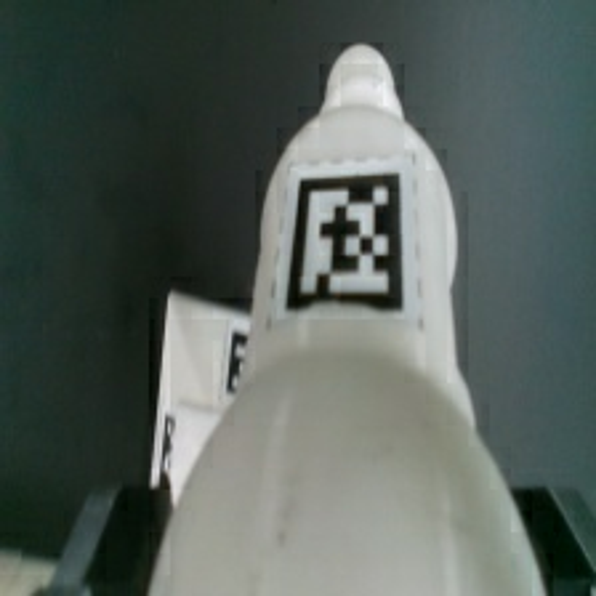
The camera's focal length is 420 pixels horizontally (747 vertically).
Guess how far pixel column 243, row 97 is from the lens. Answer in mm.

It's about 220 millimeters away.

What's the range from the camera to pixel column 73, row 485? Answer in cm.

22.0 centimeters.

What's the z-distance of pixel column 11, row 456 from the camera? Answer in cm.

Around 21.5 centimeters.

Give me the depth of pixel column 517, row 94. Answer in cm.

Maybe 24.0 centimeters.

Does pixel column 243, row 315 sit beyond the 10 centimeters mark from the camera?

yes

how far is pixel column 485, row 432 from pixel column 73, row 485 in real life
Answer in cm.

They're about 23.1 centimeters apart.

